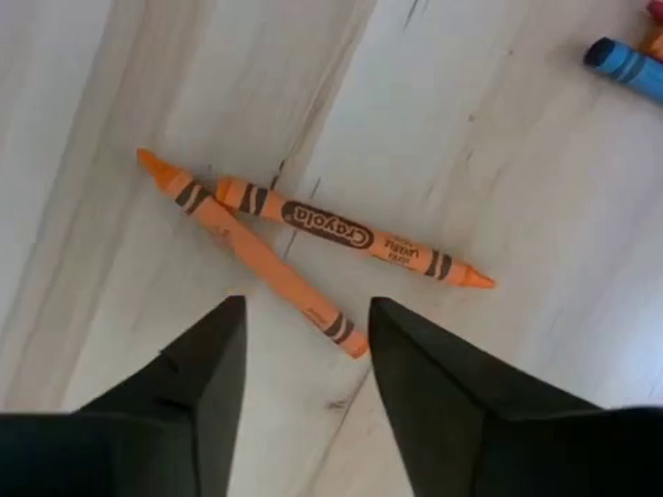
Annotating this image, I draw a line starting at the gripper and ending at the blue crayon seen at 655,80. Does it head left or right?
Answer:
right
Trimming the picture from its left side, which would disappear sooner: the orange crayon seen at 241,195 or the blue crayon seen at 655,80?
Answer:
the orange crayon
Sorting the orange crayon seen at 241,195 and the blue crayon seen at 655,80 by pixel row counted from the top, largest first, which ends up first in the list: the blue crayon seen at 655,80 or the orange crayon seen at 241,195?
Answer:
the orange crayon
